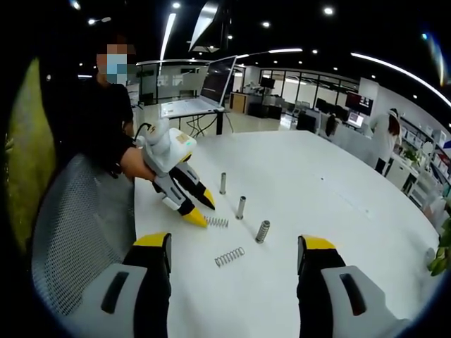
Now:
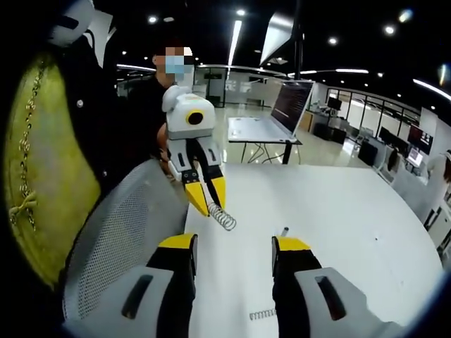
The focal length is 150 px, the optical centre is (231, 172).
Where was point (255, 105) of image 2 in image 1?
[188, 97]
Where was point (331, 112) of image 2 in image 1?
[265, 91]
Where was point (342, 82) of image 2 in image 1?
[275, 62]
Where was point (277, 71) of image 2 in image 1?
[209, 59]
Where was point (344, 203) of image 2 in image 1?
[281, 155]
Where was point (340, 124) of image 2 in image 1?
[275, 101]
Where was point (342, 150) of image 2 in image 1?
[280, 125]
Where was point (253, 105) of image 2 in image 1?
[186, 97]
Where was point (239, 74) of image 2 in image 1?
[171, 67]
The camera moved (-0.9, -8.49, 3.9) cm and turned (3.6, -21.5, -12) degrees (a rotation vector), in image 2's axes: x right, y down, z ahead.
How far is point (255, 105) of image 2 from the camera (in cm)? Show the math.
In image 1: (188, 97)
Lens distortion: too large to triangulate
Estimated depth: about 532.1 cm
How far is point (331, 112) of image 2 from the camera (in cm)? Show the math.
In image 1: (265, 91)
Lens distortion: too large to triangulate
Estimated depth: about 389.8 cm
